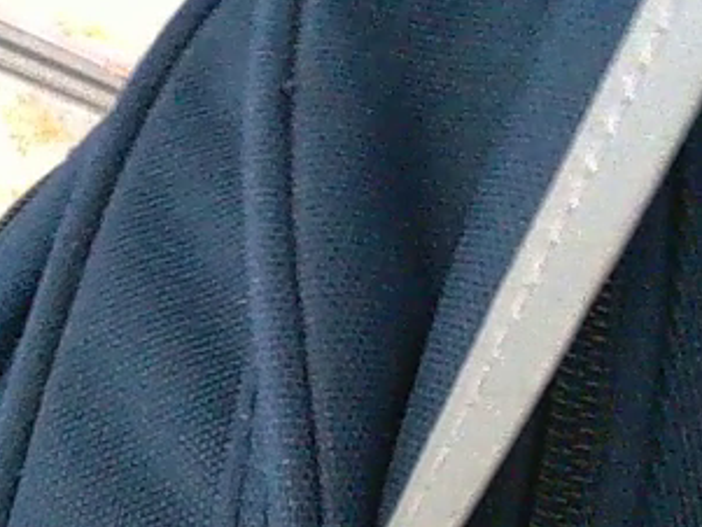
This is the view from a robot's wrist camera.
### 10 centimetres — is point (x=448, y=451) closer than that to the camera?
Yes.

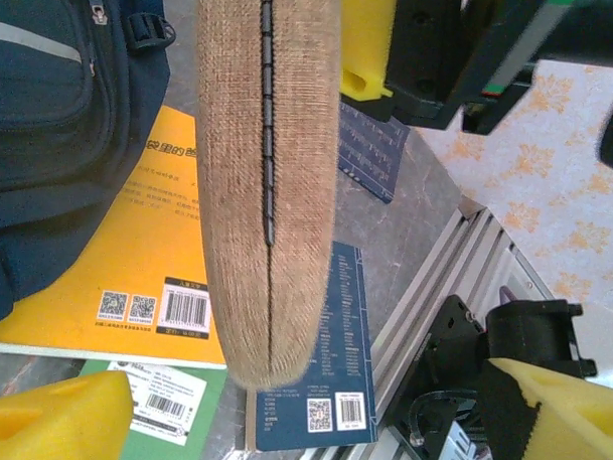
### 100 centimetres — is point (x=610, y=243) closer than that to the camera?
Yes.

